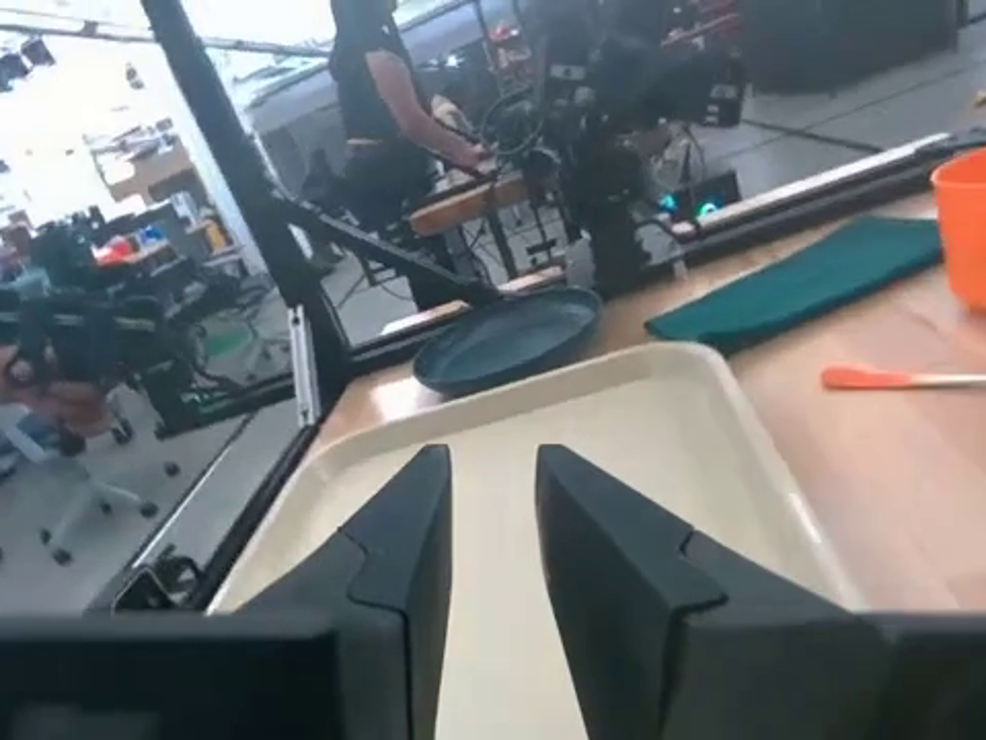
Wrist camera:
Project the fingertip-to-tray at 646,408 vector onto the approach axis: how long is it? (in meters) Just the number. 0.347
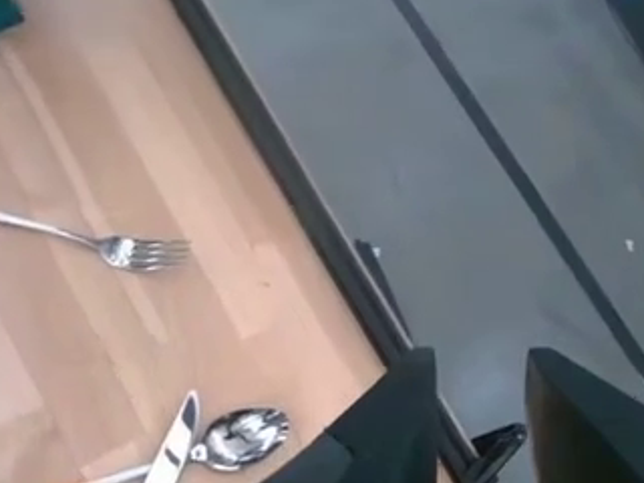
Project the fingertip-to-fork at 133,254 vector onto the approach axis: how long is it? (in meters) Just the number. 0.377
